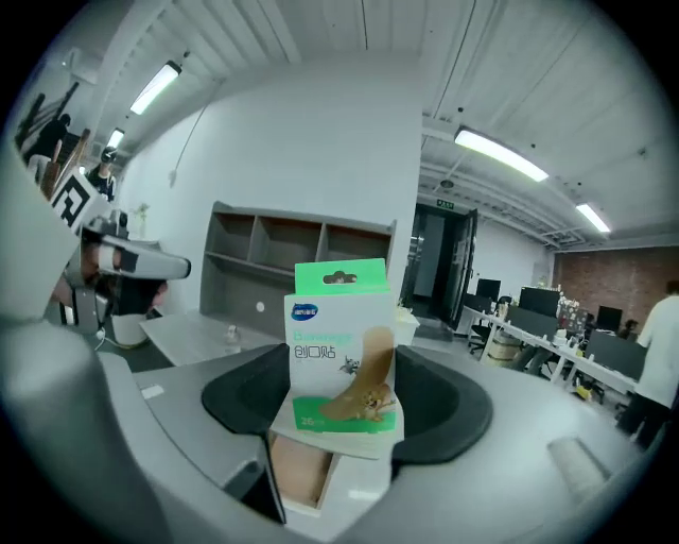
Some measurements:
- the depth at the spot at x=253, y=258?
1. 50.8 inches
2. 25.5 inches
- 2
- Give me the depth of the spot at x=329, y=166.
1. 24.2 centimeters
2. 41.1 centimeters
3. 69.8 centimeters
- 3
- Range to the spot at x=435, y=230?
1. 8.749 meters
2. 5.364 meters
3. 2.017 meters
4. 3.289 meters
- 4
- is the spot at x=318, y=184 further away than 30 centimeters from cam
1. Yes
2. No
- 1
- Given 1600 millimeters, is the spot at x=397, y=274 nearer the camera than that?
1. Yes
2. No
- 1
